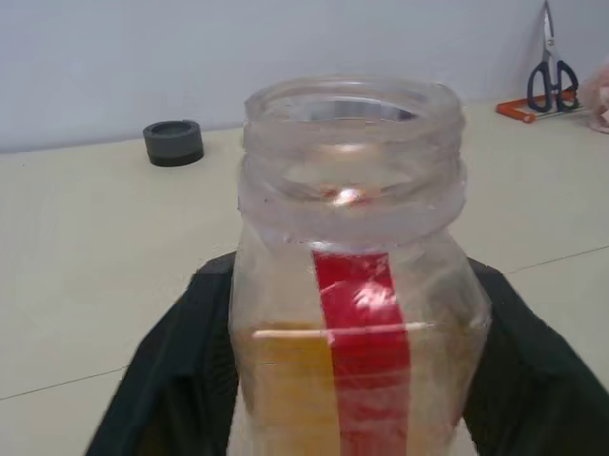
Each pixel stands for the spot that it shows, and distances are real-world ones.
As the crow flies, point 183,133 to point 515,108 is 19 inches.
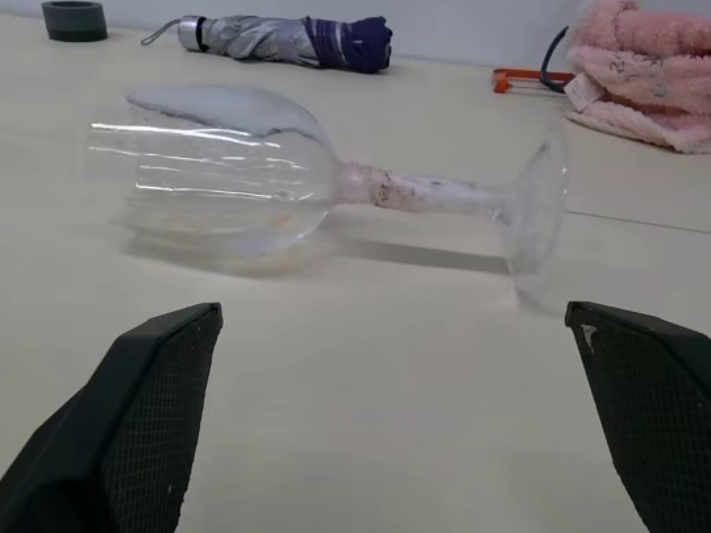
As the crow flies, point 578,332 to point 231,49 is 21 inches.
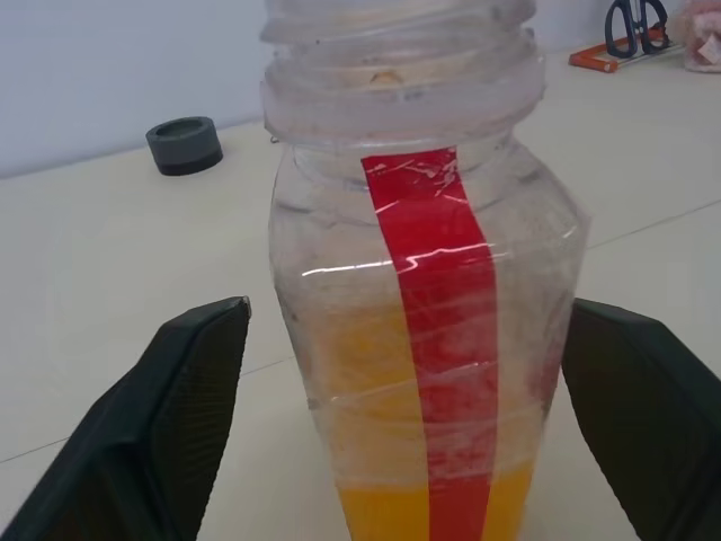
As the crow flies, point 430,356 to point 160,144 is 16 inches.
